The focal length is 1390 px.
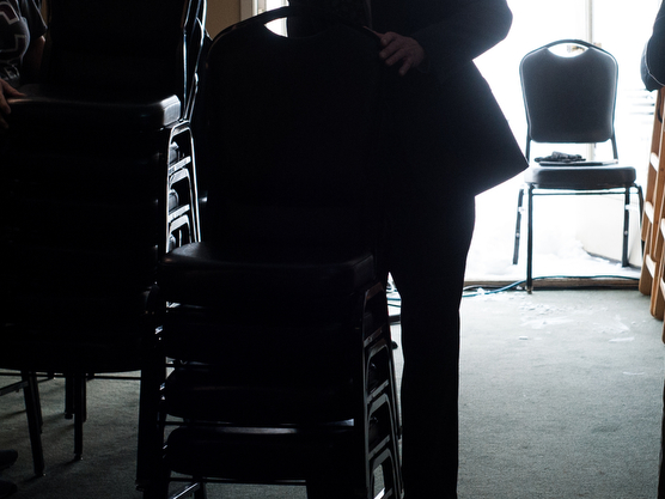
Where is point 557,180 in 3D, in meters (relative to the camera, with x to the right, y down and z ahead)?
(0.95, -0.29, 5.83)

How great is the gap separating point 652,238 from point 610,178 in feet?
1.02

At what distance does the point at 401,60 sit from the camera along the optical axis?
2.62 meters

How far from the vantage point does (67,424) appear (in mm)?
4096

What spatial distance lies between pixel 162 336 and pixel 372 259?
0.41 metres

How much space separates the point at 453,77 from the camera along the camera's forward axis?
9.03 ft

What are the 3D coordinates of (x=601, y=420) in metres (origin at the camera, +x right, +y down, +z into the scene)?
(0.79, 0.50, 4.10)

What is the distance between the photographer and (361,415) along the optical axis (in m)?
2.50

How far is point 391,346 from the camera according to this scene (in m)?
2.69

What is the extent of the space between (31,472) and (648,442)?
168cm

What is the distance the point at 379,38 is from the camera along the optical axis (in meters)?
2.59

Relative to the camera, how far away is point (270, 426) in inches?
100

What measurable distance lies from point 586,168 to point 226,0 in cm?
168

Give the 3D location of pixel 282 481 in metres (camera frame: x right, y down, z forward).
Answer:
(-0.09, 0.41, 2.48)

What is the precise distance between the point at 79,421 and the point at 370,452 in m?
1.45

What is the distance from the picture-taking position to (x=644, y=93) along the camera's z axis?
656 centimetres

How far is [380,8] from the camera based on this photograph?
281cm
